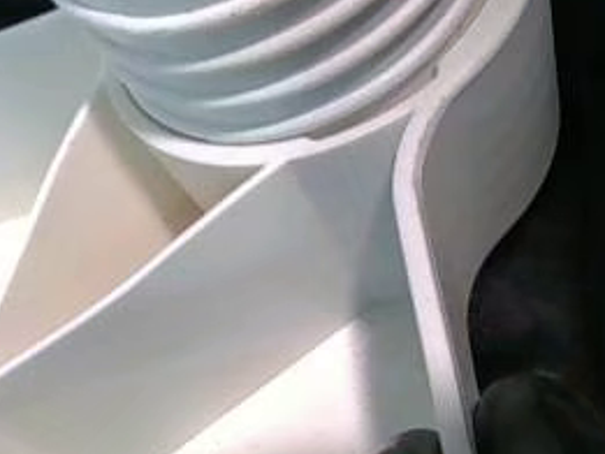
Estimate how far from the lens pixel (186, 63) is. Roughly is fine.
11 centimeters
what is distance of pixel (226, 147) to the camera
Roughly is fine.
12 centimeters
Given pixel (96, 413) and pixel (17, 42), return the one closer to the camera.
pixel (96, 413)
I'm checking: pixel (281, 443) further than 6 centimeters from the camera?
yes
Depth reading at pixel (355, 191)? Roughly is fine.
12 centimeters
What's the range from the camera to pixel (311, 390)? Roughly is fine.
14 centimeters
